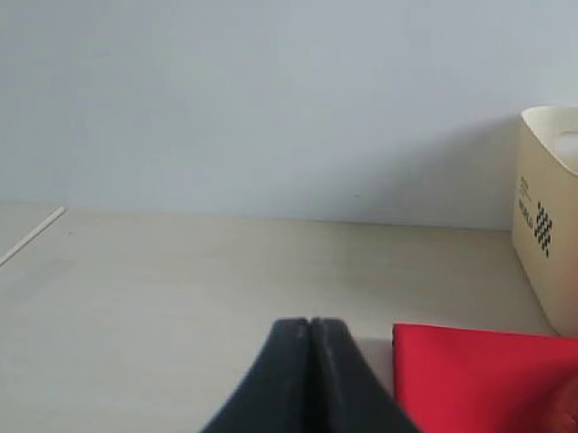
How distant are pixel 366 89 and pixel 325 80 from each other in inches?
1.70

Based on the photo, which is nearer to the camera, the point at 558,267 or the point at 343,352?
the point at 343,352

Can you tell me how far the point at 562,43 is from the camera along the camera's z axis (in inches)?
22.84

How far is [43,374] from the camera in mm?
454

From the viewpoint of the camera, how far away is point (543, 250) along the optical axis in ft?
1.66

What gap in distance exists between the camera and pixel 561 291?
1.569ft

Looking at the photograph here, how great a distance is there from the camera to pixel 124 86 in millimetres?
653

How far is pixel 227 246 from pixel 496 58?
0.33 metres

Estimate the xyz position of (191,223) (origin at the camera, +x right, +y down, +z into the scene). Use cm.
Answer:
(-10.8, 0.8, 68.8)

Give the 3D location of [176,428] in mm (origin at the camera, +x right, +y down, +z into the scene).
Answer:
(-72, 136, 403)

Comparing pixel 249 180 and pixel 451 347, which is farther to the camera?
pixel 249 180

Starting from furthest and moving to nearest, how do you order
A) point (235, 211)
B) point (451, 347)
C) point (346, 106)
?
point (235, 211) > point (346, 106) > point (451, 347)

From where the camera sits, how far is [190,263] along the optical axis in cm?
60.4

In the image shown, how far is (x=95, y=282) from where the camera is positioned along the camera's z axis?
1.876 ft

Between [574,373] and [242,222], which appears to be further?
[242,222]

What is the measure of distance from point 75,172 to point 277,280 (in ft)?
0.94

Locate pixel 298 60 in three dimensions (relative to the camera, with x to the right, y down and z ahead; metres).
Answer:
(0.010, -0.158, 0.617)

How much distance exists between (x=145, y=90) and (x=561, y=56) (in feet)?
1.38

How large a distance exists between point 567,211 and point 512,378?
0.14 m

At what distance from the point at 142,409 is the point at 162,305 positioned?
12.9 centimetres

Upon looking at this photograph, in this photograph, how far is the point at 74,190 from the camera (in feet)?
2.35

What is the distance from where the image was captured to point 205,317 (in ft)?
1.70

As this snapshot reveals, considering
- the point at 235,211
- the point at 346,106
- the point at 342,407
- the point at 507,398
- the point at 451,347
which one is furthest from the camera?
the point at 235,211
